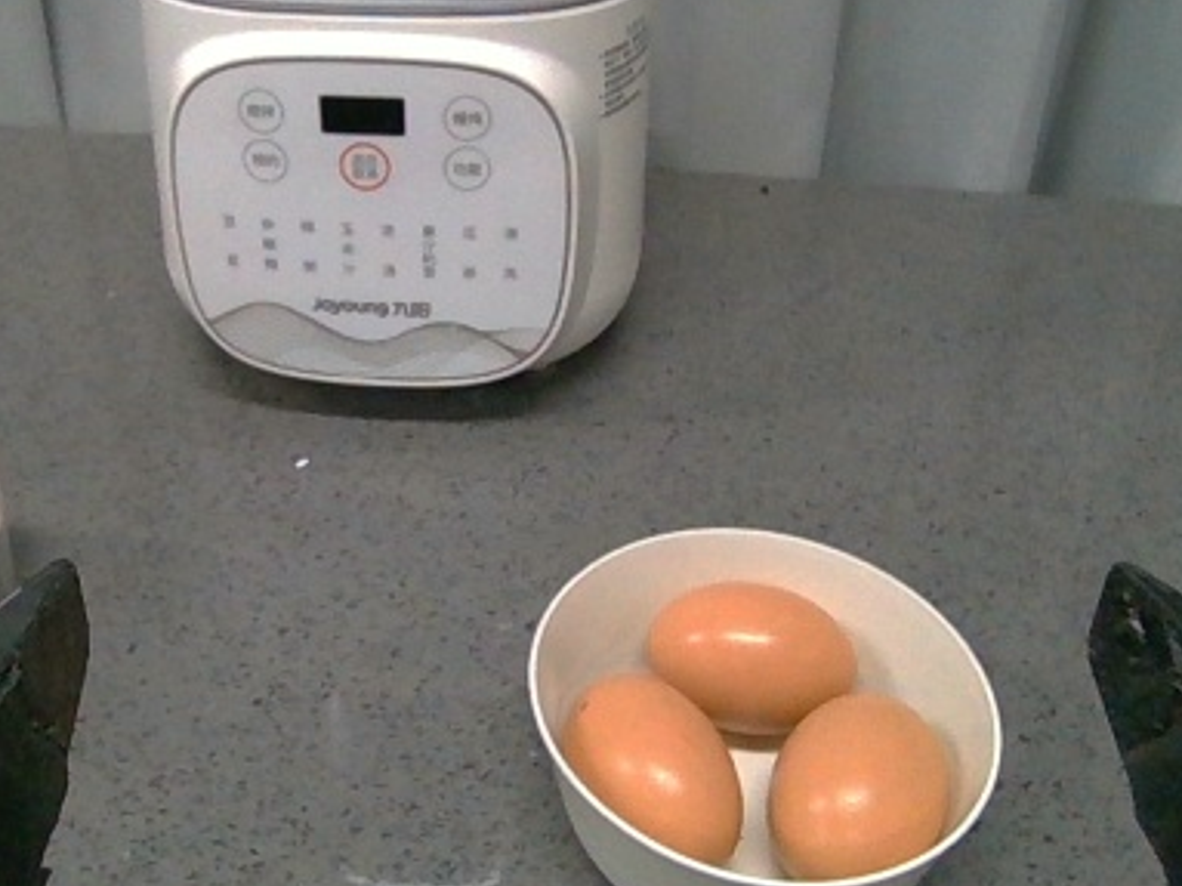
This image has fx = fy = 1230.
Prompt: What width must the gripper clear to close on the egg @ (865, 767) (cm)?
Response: ~4.5 cm

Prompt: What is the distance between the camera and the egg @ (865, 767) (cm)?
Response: ~30.7 cm

